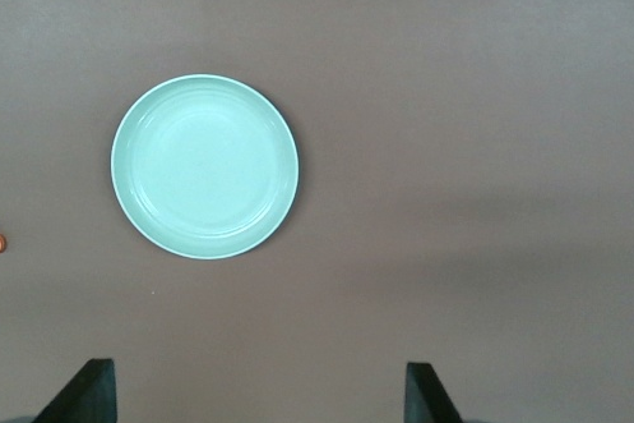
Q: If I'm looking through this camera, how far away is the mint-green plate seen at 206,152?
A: 54.1 centimeters.
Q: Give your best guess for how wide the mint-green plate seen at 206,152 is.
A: 19.9 centimeters.
